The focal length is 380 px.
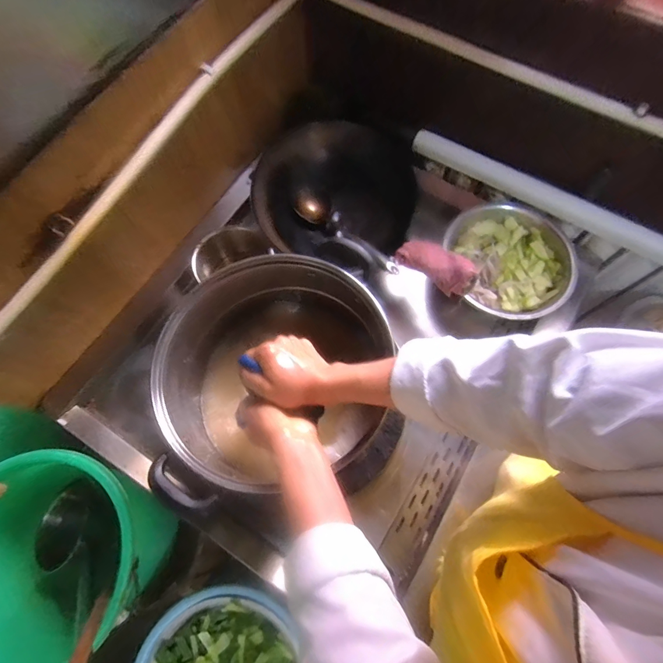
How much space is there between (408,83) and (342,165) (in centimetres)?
20.7

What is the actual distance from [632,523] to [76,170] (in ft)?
2.419

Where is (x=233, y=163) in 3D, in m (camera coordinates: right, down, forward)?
(-0.213, -0.367, 0.829)

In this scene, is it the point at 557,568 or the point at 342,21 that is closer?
the point at 557,568

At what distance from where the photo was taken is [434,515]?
27.31 inches

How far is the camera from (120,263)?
705mm

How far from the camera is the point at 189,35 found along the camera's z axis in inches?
23.38

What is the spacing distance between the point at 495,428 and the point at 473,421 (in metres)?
0.022

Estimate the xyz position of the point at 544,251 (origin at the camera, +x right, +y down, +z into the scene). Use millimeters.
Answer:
(442, -165, 789)

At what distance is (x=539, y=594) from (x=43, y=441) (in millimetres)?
919

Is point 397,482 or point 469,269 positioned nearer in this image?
point 469,269

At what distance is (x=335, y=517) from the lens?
39.6 centimetres

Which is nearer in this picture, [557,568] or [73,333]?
[557,568]

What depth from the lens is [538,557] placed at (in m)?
0.289

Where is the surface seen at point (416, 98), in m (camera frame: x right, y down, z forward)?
(0.175, -0.478, 0.781)

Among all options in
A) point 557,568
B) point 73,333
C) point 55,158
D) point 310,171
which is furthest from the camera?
point 310,171

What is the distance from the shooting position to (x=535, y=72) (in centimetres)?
63.6

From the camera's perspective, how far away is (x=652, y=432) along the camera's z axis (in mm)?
231

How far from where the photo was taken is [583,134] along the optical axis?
2.285ft

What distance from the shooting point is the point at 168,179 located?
0.706 meters

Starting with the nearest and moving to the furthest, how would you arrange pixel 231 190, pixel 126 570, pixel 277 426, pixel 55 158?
pixel 277 426 → pixel 55 158 → pixel 126 570 → pixel 231 190

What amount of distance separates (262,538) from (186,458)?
302mm

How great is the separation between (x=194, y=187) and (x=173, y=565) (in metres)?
0.880
